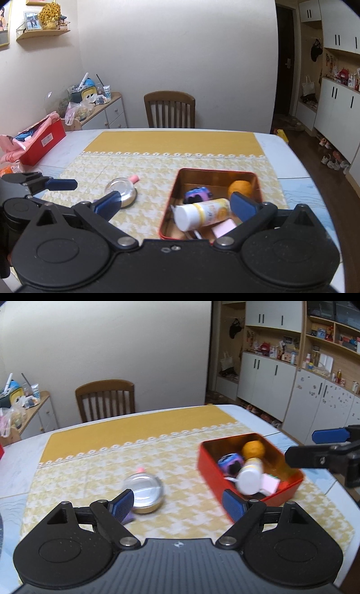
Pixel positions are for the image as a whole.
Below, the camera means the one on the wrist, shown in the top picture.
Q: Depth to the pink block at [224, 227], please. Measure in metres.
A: 0.286 metres.
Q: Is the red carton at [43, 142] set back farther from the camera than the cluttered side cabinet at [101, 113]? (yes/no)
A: No.
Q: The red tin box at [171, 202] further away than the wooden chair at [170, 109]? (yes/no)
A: No.
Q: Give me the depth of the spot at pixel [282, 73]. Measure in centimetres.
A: Around 228.8 centimetres.
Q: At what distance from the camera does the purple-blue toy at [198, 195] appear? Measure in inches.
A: The camera is 12.6 inches from the purple-blue toy at [198, 195].
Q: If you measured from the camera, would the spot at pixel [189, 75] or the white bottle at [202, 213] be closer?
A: Going with the white bottle at [202, 213].
